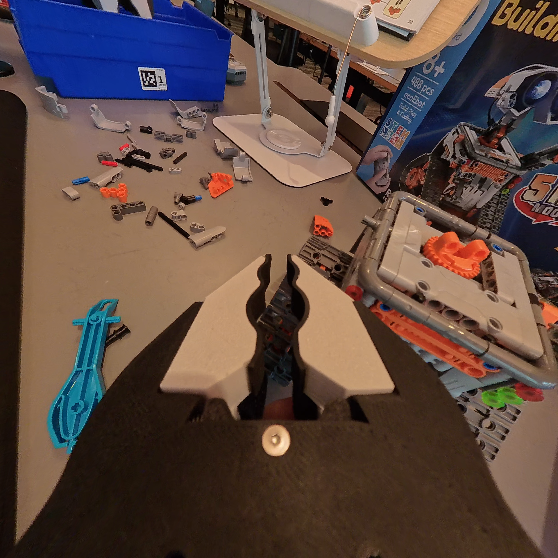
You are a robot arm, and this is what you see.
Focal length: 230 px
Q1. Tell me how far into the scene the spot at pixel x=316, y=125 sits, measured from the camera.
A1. 510 mm

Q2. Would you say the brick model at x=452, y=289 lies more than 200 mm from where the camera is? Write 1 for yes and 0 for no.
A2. 0

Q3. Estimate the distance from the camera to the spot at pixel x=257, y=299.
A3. 100 mm

